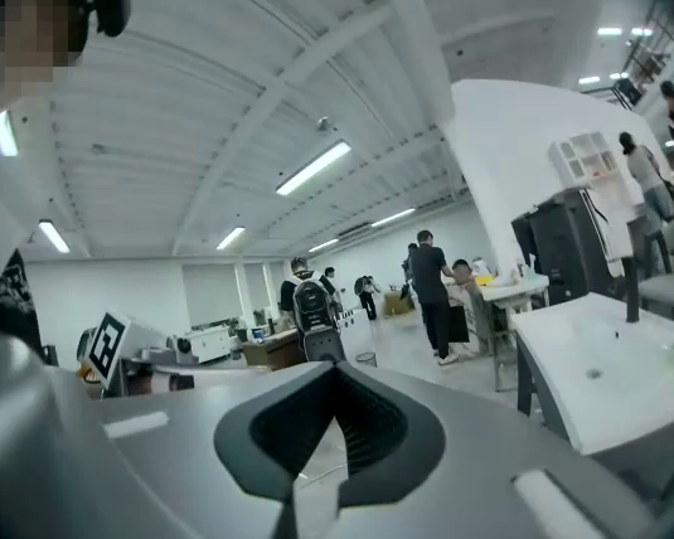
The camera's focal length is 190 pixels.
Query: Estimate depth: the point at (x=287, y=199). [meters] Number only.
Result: 3.33
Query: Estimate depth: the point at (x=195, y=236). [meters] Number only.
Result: 3.44
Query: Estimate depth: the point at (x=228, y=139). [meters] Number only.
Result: 1.64
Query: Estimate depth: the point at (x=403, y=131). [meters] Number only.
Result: 2.20
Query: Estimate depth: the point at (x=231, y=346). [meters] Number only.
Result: 3.97
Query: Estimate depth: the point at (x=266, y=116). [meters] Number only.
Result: 1.35
